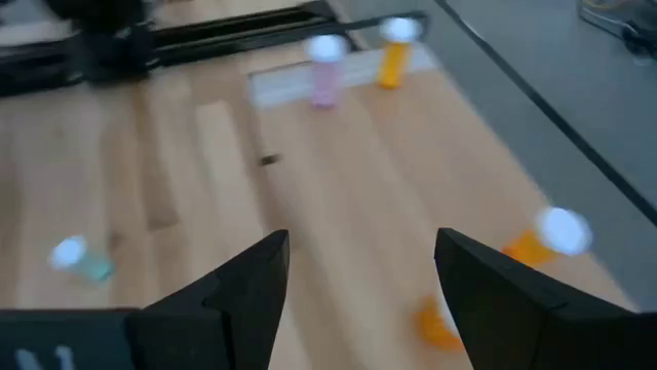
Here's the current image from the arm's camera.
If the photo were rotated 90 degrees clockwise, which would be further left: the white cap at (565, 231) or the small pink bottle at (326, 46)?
the white cap
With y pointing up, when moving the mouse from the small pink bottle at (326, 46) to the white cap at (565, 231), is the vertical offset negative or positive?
negative
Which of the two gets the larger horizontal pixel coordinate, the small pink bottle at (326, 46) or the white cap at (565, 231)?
the white cap
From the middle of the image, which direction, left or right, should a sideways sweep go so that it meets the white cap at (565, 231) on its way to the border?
right
